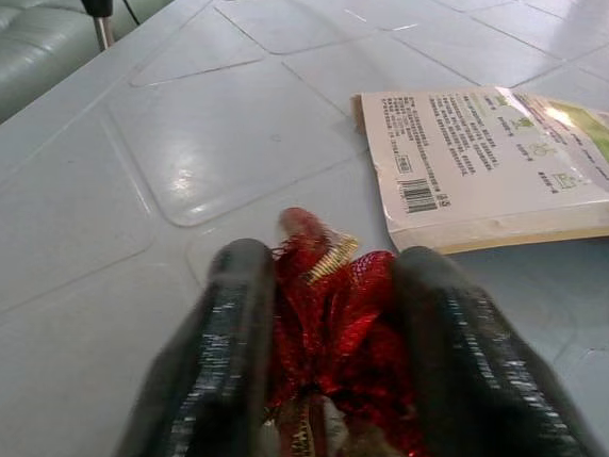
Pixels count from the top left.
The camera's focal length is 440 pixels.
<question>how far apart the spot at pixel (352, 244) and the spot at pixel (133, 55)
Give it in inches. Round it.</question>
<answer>I get 9 inches.</answer>
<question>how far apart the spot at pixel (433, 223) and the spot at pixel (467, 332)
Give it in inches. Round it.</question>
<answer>I get 4 inches.</answer>
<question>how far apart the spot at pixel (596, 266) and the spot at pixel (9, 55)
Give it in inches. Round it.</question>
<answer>I get 44 inches.</answer>
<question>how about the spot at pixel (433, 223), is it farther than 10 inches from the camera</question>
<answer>no</answer>
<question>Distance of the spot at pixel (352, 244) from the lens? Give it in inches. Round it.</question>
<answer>It's about 4 inches away.</answer>
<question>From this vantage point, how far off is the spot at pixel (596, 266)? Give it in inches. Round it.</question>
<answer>Roughly 6 inches from the viewpoint.</answer>
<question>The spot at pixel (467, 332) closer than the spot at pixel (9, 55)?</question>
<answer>yes</answer>
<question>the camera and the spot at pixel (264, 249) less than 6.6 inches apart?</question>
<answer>yes</answer>
